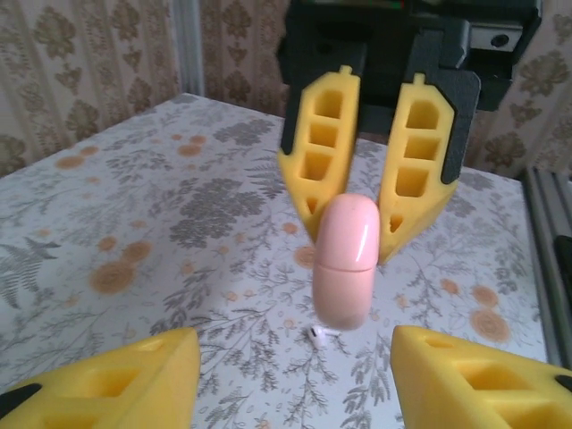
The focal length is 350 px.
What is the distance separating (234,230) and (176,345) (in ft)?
1.207

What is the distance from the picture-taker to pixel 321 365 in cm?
31.2

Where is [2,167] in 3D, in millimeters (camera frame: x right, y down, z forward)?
(-417, -69, 501)

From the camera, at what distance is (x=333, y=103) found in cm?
13.3

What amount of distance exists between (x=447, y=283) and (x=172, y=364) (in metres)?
0.389

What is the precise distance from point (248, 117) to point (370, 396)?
571mm

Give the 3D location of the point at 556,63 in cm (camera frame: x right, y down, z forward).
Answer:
(41.6, -23.5, 53.6)

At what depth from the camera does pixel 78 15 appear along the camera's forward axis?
53.9 cm

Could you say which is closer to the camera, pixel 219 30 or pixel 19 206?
pixel 19 206

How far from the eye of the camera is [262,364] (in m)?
0.309

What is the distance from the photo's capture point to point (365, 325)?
0.348 meters

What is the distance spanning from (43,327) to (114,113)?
0.465 meters

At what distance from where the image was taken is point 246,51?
2.413 ft

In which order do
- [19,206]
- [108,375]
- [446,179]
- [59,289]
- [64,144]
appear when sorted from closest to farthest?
[108,375], [446,179], [59,289], [19,206], [64,144]

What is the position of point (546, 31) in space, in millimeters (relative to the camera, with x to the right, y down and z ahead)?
(386, -275, 518)

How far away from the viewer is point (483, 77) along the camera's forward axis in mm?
143

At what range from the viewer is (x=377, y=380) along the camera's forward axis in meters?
0.305

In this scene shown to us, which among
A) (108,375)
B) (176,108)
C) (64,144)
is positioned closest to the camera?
(108,375)

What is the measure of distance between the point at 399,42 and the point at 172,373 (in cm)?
13.4

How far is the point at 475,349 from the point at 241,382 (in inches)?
10.27

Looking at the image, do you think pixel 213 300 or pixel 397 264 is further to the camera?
pixel 397 264

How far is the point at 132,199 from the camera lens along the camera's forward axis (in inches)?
18.75

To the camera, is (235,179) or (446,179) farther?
(235,179)
